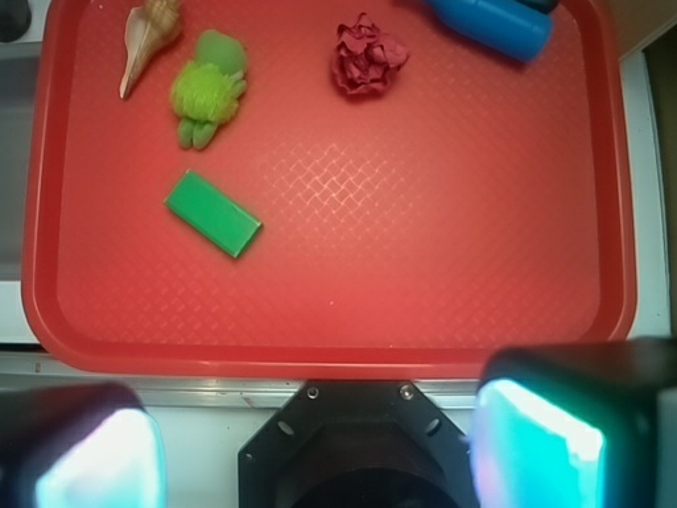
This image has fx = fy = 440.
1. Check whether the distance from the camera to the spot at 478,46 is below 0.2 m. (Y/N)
N
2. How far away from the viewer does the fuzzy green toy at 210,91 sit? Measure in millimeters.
281 mm
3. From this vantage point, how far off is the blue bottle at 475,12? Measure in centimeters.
29.7 cm
